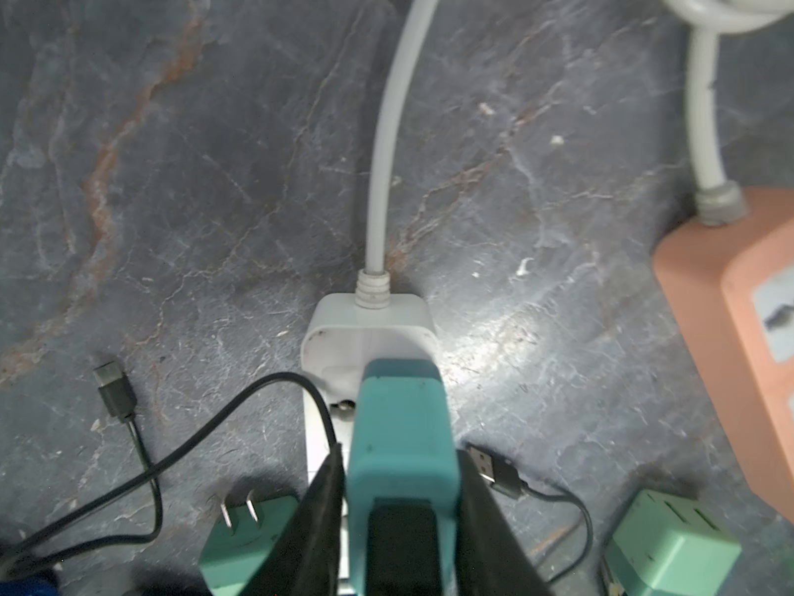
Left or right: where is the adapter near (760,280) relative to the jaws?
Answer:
Right
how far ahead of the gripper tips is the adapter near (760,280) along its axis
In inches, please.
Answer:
1.6 inches
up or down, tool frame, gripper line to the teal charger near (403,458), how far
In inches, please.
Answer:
1.0 inches up
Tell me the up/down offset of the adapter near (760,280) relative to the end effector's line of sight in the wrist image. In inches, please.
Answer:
1.5 inches up
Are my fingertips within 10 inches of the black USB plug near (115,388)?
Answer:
Yes
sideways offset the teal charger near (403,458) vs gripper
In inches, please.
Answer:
0.1 inches to the right
